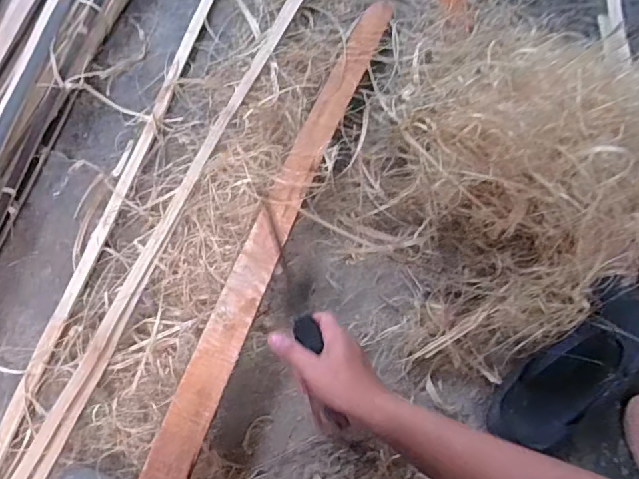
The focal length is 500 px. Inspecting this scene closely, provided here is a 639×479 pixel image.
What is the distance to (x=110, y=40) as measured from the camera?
85.6 cm

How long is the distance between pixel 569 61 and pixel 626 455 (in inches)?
20.30

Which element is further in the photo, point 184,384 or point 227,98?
point 227,98

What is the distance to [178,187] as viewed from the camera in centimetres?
71.8

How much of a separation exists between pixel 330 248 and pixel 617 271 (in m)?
0.38

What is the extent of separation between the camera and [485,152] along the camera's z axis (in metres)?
0.70

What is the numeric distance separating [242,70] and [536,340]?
0.60 meters

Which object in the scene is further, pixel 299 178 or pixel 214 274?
pixel 299 178

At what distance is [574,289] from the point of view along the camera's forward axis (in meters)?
0.70

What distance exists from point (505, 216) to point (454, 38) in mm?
386

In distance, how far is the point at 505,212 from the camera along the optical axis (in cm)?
73.0

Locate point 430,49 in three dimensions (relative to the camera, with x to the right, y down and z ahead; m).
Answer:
(0.183, -0.321, 0.927)

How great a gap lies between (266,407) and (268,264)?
18.4cm

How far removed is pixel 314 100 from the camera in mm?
832

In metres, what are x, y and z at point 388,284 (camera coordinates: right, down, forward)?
(0.098, 0.067, 0.754)

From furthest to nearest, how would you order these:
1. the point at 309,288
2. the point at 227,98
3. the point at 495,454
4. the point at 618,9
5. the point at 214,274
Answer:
the point at 618,9 > the point at 227,98 > the point at 309,288 > the point at 214,274 > the point at 495,454

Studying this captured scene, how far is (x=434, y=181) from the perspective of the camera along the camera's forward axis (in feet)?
2.39

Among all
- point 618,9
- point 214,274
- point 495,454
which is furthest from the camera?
point 618,9

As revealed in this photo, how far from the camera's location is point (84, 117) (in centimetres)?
78.0

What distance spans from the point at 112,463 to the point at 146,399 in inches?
3.26

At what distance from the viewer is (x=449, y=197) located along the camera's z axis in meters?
0.72

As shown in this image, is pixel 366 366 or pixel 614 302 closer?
pixel 366 366

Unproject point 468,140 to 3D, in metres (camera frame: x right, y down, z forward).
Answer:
(0.194, -0.129, 0.718)
